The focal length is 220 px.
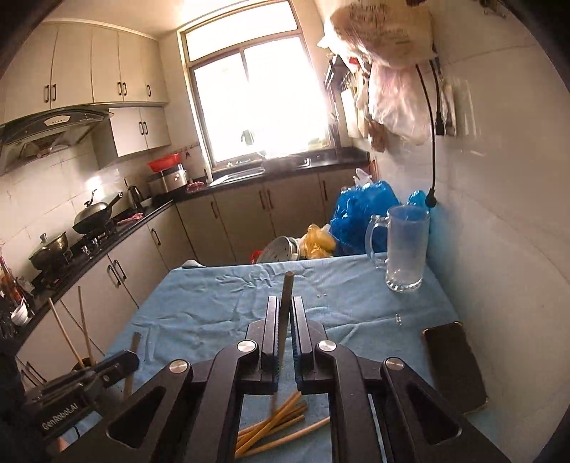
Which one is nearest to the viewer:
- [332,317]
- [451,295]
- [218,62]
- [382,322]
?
[382,322]

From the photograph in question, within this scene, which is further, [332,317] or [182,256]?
[182,256]

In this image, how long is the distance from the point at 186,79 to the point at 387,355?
239.1cm

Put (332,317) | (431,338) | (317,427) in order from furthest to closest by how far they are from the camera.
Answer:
(332,317) > (431,338) > (317,427)

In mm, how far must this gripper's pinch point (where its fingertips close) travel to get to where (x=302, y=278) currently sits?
354

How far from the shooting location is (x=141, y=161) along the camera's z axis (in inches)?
68.09

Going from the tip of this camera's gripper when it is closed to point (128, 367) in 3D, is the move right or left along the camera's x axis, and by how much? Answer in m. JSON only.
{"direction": "left", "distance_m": 0.126}

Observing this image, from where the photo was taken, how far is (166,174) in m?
1.411

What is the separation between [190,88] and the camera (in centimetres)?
157.4

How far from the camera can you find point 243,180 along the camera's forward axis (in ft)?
4.571

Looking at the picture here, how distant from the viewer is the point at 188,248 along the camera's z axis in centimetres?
167.9

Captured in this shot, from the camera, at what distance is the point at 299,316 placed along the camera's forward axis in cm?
10.2

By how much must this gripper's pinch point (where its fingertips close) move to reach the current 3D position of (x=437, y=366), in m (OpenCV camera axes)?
(0.219, 0.133, 0.084)

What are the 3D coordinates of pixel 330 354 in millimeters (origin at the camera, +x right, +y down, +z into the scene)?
(18, 39, 71)

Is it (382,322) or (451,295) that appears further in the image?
(451,295)

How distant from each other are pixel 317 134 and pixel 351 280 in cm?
168.2

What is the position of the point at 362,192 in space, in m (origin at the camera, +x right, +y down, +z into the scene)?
(0.249, -0.163, 0.623)

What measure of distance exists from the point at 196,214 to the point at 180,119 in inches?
41.20

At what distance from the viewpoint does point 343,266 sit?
484mm

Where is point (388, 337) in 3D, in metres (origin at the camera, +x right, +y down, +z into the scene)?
(0.170, 0.145, 0.293)

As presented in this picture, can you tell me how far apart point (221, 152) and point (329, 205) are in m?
1.245

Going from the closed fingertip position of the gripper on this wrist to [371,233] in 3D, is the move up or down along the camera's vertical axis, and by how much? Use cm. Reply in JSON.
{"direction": "up", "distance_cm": 6.0}

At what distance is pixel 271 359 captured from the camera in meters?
0.072

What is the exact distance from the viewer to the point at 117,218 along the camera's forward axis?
1.372m

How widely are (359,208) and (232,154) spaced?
65.83 inches

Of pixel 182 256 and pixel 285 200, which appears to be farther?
pixel 182 256

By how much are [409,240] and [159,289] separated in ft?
2.016
